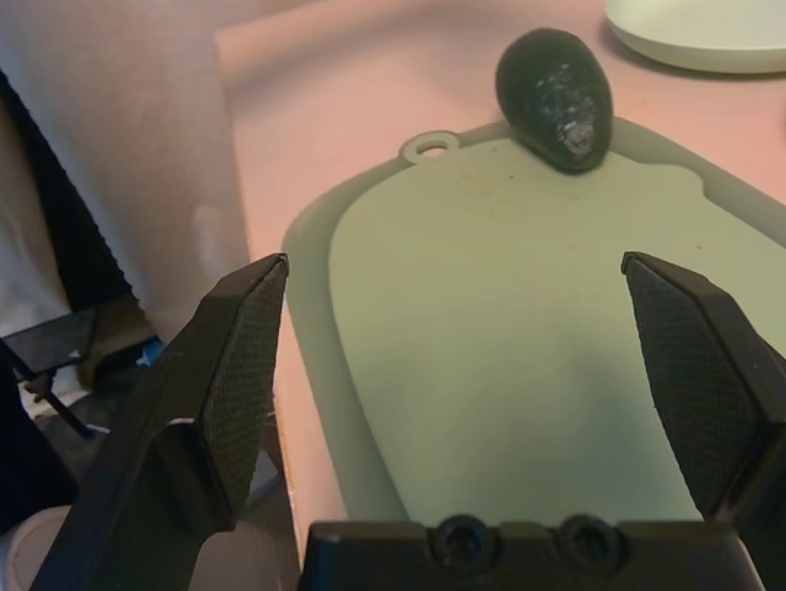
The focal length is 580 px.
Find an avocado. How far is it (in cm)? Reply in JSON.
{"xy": [555, 92], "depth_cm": 30.6}
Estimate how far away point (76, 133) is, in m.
1.01
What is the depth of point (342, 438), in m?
0.21
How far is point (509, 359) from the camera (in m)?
0.23
